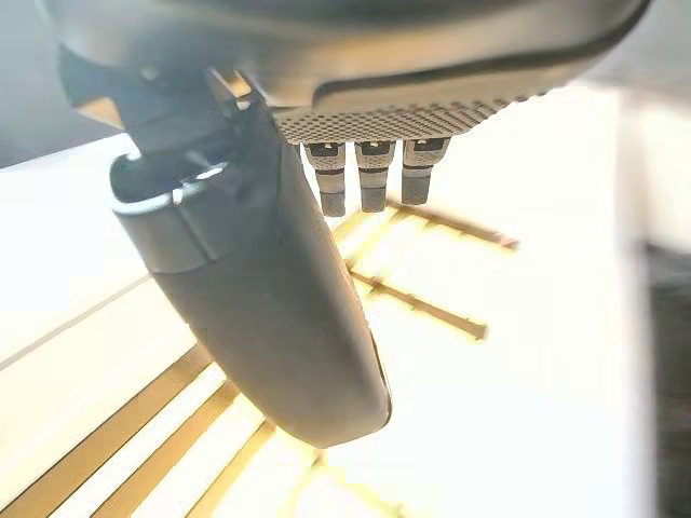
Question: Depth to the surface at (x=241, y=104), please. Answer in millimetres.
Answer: 47 millimeters

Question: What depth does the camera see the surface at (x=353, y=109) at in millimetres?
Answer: 65 millimeters

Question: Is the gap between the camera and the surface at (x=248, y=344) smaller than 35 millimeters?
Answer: No

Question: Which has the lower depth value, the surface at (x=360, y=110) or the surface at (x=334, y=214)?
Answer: The surface at (x=360, y=110)

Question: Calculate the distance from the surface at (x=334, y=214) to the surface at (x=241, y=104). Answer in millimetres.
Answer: 107 millimeters

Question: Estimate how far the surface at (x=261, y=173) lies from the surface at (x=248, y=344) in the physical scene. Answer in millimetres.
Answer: 32 millimeters

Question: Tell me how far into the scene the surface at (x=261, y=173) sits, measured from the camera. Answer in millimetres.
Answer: 49 millimeters

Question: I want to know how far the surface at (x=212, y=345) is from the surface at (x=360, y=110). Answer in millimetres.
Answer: 55 millimeters

